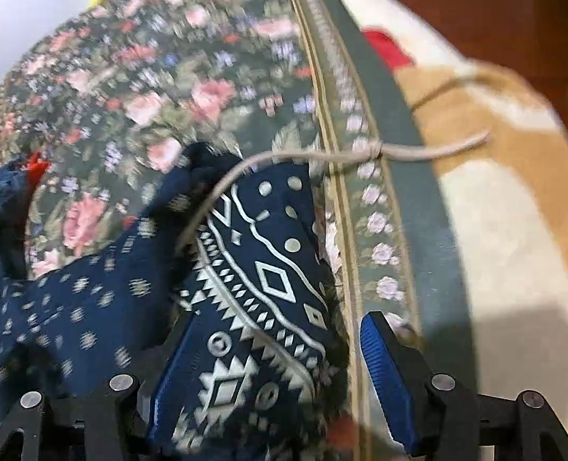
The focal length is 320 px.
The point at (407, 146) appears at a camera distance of 17.8 cm.
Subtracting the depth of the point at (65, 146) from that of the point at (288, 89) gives -5.2 cm.
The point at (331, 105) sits 22.0 cm from the camera.
